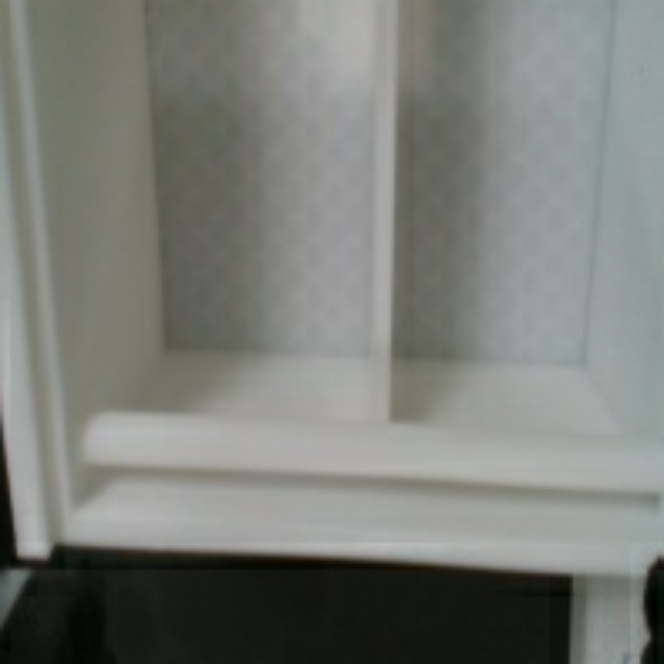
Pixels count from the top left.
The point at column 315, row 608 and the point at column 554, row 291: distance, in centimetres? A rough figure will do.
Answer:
9 cm.
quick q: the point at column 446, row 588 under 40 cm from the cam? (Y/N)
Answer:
Y.
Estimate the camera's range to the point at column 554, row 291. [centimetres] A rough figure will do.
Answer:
15 cm.
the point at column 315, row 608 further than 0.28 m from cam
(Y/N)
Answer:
N.
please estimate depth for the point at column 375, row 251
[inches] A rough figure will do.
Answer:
5 in.
